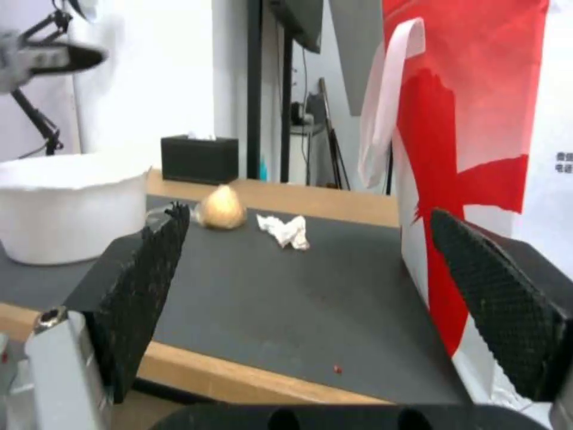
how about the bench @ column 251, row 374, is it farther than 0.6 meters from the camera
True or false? false
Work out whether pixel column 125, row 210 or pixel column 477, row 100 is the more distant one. pixel column 125, row 210
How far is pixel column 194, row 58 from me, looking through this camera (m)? 0.905 meters
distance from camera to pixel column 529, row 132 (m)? 0.208 meters
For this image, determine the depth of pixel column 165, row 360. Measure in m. 0.293 meters
